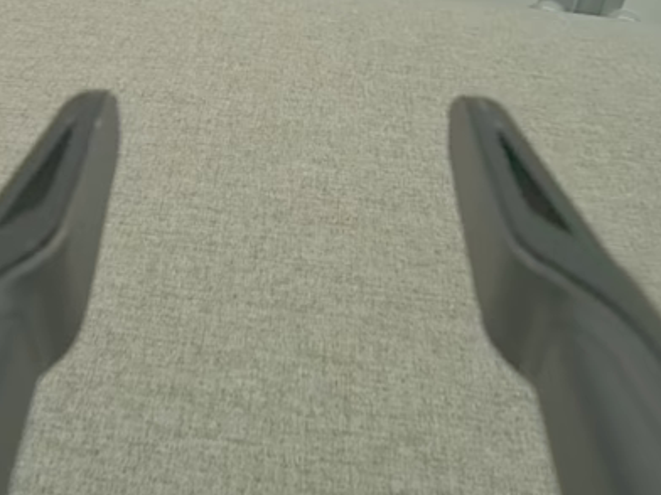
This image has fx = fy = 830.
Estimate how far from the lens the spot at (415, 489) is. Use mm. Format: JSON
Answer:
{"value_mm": 225}
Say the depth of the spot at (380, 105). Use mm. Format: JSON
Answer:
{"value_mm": 342}
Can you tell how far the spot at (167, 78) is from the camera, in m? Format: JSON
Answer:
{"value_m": 0.341}
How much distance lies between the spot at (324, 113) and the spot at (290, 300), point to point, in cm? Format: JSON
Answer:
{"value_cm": 10.1}
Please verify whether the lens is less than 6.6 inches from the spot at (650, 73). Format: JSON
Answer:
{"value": false}
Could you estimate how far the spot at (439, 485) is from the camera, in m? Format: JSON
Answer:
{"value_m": 0.227}
